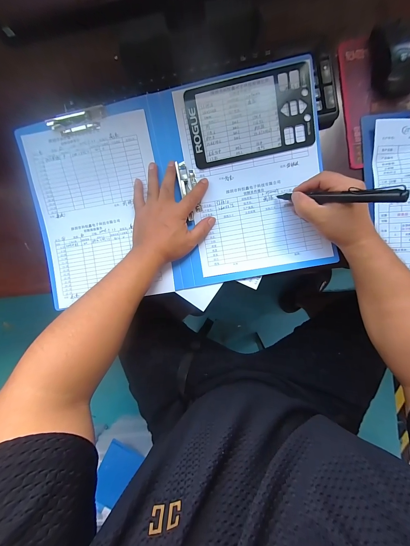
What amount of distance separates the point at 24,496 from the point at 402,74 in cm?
64.3

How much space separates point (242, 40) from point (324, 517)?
0.590 metres

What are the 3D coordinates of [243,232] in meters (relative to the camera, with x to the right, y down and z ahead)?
(0.065, -0.068, 0.365)

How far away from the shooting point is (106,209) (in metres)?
0.378

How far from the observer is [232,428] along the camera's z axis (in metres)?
0.262

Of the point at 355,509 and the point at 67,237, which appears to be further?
the point at 67,237

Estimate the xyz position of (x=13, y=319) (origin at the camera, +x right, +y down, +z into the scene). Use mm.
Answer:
(-985, 241, 1125)

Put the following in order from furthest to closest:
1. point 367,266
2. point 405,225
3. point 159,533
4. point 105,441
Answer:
point 105,441, point 405,225, point 367,266, point 159,533

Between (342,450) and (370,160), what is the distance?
39.9 centimetres

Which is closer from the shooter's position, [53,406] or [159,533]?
[159,533]

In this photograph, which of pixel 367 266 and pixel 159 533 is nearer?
pixel 159 533

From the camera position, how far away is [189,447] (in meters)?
0.249

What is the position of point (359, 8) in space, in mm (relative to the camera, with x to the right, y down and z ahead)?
(240, -411, 340)

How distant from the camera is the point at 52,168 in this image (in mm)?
369

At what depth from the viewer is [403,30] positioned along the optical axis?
12.54 inches

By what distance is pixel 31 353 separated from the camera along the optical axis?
21.8cm

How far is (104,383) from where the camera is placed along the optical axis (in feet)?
3.447

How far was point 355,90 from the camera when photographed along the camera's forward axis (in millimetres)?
351

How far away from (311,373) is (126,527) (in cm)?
37.3

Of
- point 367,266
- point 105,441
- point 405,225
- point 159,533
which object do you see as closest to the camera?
point 159,533

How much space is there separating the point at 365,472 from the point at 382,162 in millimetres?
404

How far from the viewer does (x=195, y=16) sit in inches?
13.66

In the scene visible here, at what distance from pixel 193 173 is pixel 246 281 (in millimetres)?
198
